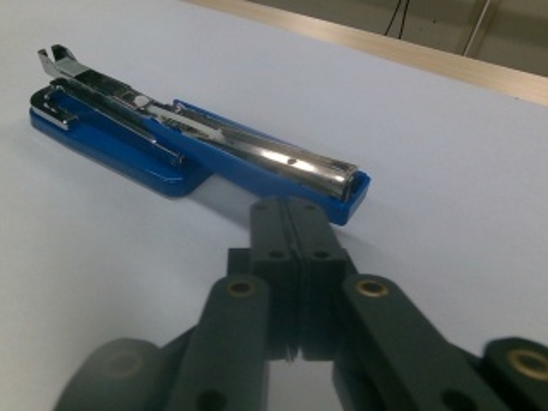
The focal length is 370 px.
the stapler near [187, 146] camera distance:
179 mm
d_depth(pixel [425, 182], pixel [196, 131]):
28 mm
pixel [298, 370] depth value:
135 mm
farther from lens, pixel [163, 146] or pixel [281, 298]:
pixel [163, 146]
pixel [416, 189] camera range:
206 mm
pixel [526, 35] camera range:
1180 mm
